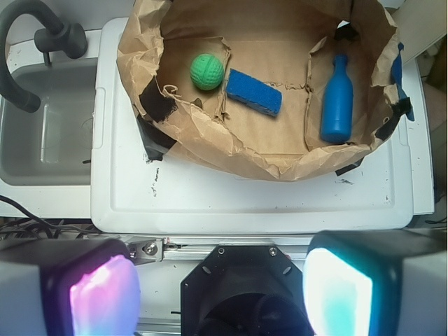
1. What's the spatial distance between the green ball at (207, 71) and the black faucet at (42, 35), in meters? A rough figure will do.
0.23 meters.
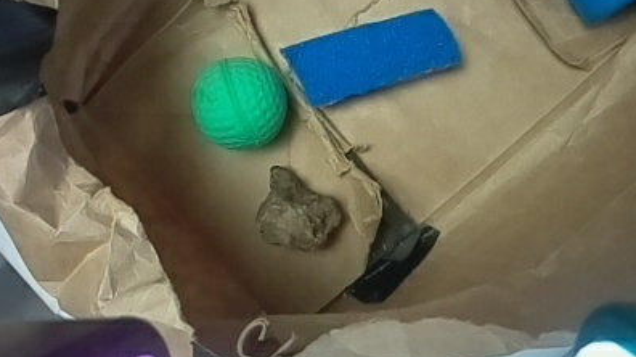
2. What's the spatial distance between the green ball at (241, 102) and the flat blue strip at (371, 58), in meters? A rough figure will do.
0.06 meters.
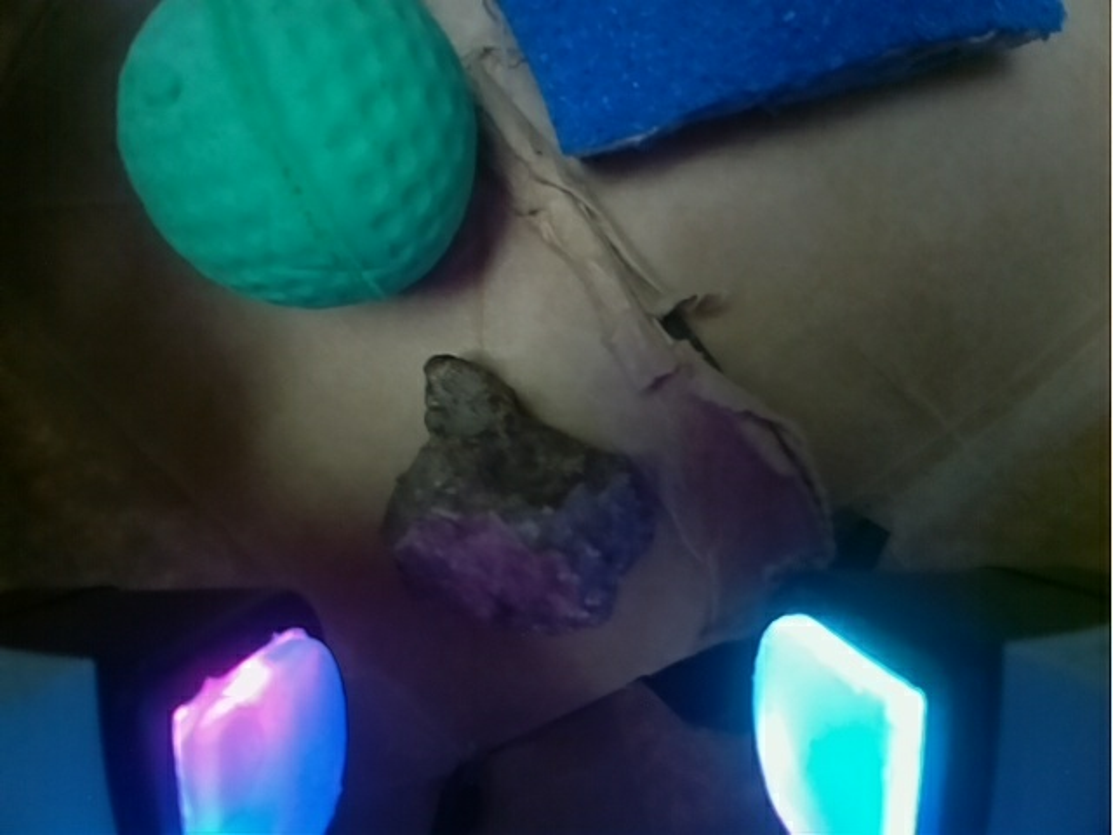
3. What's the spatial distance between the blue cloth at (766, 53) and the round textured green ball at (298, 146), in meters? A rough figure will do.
0.05 meters.
